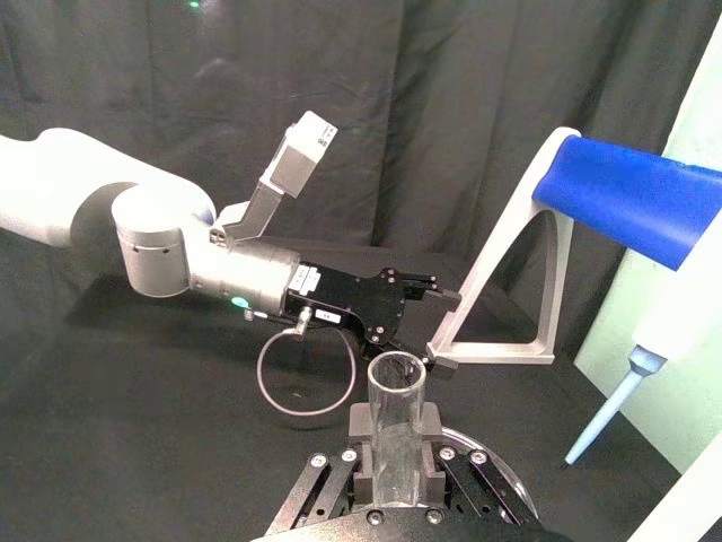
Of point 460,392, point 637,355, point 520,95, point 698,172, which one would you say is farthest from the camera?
point 520,95

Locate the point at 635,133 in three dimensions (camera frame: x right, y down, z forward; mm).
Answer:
(487, -244, 779)

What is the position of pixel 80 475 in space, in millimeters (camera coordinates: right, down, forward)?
(-199, 145, 313)

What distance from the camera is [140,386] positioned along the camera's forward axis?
40.2 centimetres

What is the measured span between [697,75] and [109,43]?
0.952 meters

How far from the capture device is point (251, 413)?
39.6 cm

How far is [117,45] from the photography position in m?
0.672

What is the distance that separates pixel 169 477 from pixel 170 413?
66 millimetres

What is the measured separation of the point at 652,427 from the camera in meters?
0.779

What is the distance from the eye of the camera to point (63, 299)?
83.9cm

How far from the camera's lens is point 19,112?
70.6 centimetres

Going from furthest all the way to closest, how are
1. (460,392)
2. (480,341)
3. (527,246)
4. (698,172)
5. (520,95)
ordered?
1. (527,246)
2. (520,95)
3. (480,341)
4. (460,392)
5. (698,172)

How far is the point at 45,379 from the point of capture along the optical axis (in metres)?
0.390

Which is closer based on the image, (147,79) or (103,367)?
(103,367)

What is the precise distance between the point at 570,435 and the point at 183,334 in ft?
1.379

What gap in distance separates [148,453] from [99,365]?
4.92 inches

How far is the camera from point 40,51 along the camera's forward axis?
671mm

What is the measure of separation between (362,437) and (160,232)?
0.830ft

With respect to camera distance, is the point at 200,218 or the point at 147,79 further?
the point at 147,79

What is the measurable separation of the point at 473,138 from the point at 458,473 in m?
0.711

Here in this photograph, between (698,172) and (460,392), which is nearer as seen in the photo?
(698,172)

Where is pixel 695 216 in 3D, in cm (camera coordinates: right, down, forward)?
(22.3, -3.7, 29.3)

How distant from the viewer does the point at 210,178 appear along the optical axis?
764 millimetres
